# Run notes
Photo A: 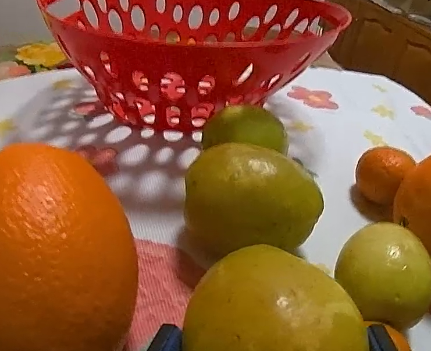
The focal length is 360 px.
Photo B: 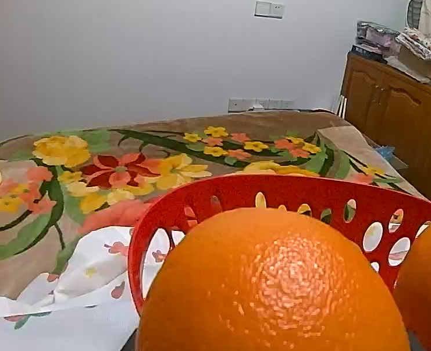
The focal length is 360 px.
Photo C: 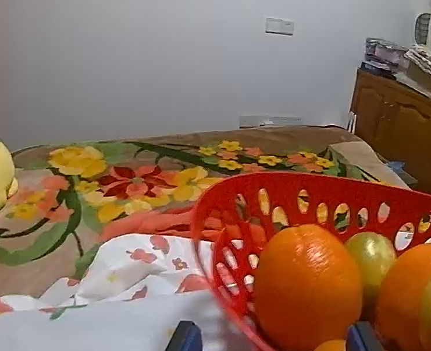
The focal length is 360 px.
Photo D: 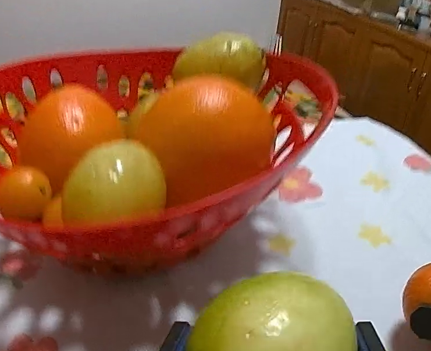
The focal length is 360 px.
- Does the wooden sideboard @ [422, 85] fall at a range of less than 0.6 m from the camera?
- no
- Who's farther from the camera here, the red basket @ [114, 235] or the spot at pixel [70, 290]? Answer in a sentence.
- The spot at pixel [70, 290] sits farther back.
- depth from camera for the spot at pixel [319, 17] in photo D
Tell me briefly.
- Around 1.812 m.
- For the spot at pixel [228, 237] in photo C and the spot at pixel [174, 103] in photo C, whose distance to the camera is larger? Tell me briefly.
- The spot at pixel [174, 103] in photo C.
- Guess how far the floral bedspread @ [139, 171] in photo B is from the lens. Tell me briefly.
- Depth: 1.032 m.
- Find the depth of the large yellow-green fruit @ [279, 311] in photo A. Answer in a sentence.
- That's 0.088 m.
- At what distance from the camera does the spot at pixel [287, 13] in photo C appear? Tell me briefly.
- About 1.916 m.
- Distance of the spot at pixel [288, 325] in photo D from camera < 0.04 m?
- no
